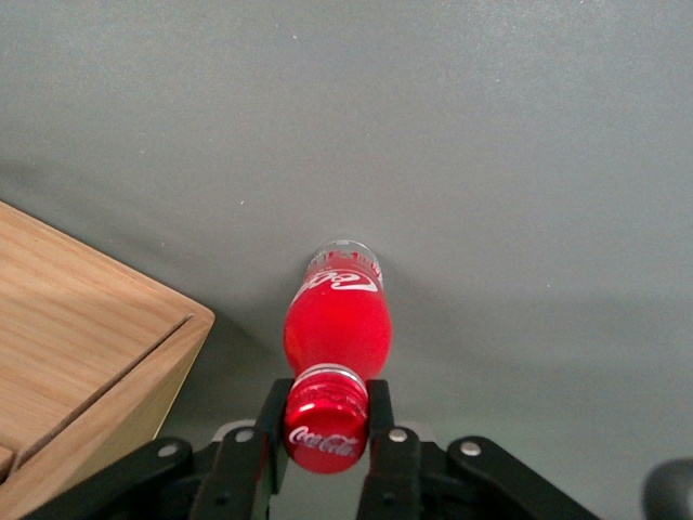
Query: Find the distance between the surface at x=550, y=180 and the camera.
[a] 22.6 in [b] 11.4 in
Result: [b]
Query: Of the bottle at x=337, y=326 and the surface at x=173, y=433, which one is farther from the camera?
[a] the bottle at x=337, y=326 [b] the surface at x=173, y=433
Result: [b]
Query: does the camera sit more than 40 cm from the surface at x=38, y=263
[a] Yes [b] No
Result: [b]
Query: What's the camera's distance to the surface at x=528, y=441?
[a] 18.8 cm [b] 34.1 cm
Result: [b]
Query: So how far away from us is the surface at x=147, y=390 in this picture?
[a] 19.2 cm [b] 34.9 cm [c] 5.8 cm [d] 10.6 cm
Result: [a]
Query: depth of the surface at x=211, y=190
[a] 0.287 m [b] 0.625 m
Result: [a]
